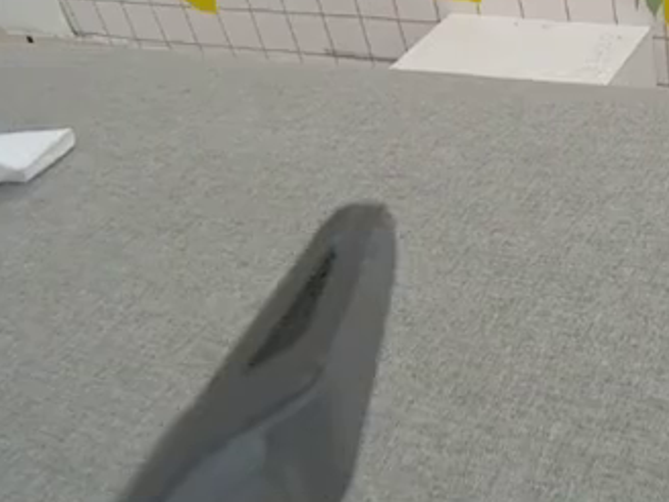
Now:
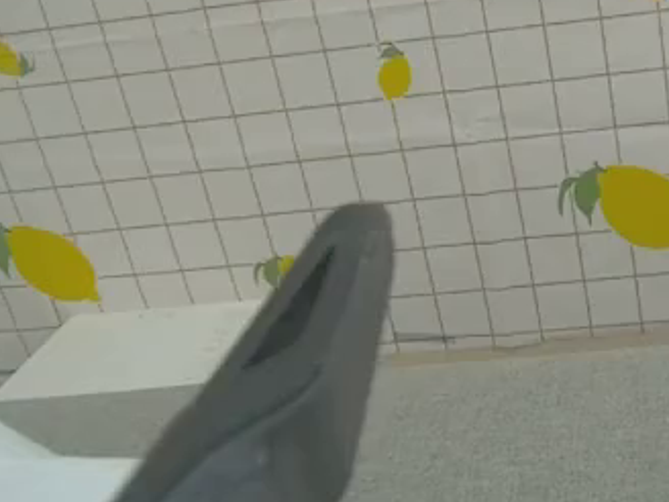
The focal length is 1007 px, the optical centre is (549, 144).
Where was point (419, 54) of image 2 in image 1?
out of view
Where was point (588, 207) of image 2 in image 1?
out of view
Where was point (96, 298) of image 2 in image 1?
out of view
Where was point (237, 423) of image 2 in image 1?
on the gripper
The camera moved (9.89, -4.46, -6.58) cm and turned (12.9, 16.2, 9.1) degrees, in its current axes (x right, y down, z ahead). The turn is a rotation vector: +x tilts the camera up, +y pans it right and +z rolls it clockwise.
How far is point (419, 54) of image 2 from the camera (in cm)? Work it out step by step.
In image 1: out of view, so can't triangulate
Estimated depth ≈ 87.1 cm
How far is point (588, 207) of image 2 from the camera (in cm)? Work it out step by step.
In image 1: out of view, so can't triangulate
Estimated depth ≈ 90.8 cm
